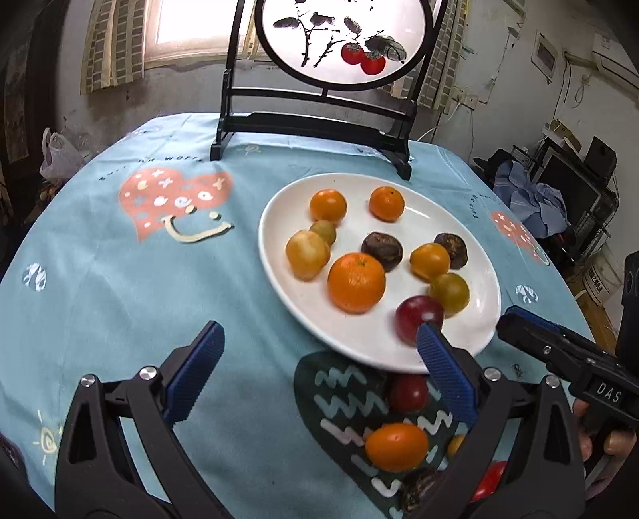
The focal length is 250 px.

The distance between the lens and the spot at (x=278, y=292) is 16.1cm.
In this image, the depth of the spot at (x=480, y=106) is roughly 93.2cm.
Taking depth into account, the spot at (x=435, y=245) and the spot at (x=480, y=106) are 129.1cm apart.
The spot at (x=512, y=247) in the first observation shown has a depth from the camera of 32.9cm.
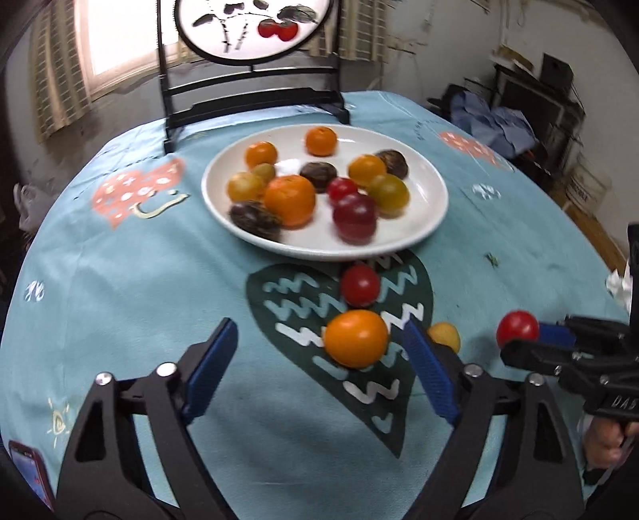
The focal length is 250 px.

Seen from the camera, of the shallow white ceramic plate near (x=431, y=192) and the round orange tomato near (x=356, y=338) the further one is the shallow white ceramic plate.
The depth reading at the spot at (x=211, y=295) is 17.4cm.
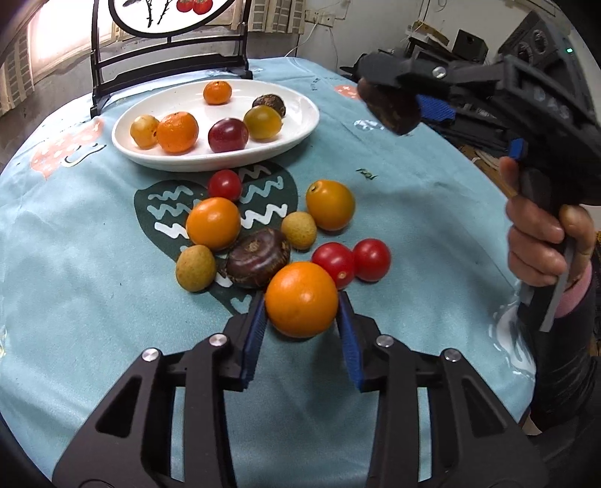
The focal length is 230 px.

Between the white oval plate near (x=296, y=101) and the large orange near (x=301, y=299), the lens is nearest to the large orange.
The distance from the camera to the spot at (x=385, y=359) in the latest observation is 7.0cm.
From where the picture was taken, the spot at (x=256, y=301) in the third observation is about 11.1cm away.
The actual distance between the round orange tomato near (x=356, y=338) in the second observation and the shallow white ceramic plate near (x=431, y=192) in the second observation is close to 18.9cm.
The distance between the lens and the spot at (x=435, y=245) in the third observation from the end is 22.7cm.
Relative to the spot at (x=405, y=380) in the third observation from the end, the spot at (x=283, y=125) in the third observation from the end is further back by 25.6cm.
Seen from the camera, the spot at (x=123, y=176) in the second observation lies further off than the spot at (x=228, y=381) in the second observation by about 14.3cm.
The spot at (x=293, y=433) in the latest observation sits 9.1cm from the camera.
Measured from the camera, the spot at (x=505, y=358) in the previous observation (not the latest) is 10.3cm away.
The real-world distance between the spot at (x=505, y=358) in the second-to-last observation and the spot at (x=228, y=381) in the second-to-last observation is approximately 16.9cm.
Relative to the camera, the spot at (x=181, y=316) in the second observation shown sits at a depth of 15.9cm.
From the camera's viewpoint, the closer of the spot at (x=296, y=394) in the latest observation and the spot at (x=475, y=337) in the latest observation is the spot at (x=296, y=394) in the latest observation.
